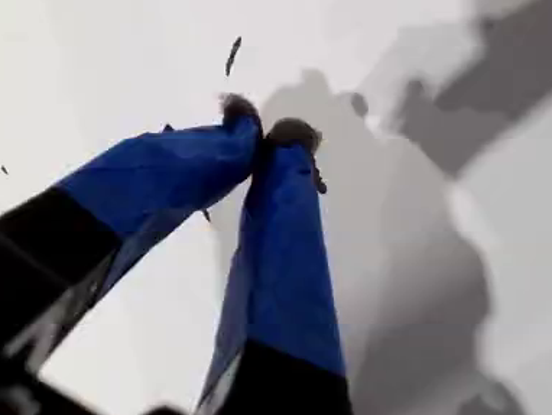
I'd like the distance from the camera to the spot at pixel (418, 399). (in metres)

0.196 m

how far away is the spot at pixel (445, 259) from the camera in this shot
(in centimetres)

18.7 cm

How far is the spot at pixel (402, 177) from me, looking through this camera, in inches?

7.4 in

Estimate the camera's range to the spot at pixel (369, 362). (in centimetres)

20.1 cm

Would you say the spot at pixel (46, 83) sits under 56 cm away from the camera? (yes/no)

yes

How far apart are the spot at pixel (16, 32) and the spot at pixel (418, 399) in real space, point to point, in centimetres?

17.3 cm

